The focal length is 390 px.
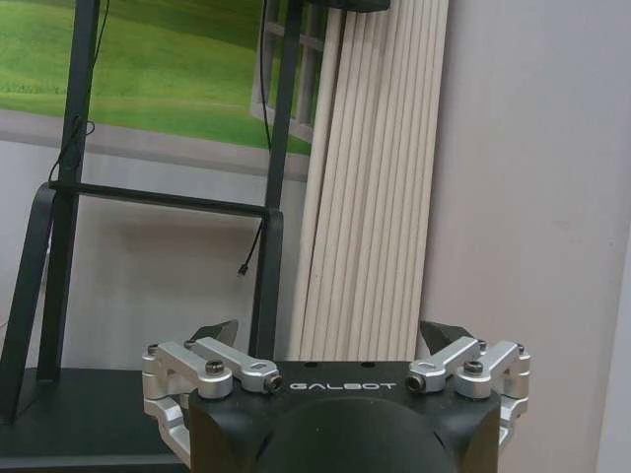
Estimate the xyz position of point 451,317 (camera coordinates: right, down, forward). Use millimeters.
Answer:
(376, 211, 1024)

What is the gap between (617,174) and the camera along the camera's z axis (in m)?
0.622

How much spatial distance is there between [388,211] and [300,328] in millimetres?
417

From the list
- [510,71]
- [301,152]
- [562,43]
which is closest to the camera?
[562,43]

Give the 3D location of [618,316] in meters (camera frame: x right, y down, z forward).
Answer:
(0.471, 0.119, 0.582)

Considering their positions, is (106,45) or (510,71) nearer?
(510,71)

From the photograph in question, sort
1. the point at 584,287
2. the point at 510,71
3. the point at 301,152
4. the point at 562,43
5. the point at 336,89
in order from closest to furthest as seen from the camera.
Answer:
1. the point at 584,287
2. the point at 562,43
3. the point at 510,71
4. the point at 336,89
5. the point at 301,152

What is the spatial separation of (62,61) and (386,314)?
115.6cm

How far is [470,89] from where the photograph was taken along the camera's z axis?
3.413 ft

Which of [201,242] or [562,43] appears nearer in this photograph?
[562,43]

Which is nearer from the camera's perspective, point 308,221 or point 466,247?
point 466,247

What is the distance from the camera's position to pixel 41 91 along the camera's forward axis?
1055 mm

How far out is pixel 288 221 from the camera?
1.203 m

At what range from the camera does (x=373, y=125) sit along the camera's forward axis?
110.1 cm

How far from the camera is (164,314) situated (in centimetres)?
114.3

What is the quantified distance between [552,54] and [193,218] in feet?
3.186

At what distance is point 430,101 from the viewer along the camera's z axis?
1129 millimetres

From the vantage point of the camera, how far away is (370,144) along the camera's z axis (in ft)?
3.611

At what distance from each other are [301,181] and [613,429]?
92.1 cm

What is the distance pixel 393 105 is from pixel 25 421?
1167 mm

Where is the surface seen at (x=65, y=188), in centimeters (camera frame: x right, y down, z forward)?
(-52.4, -10.7, 82.1)

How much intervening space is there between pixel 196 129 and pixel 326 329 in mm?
694

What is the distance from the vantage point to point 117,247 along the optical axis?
3.644 ft
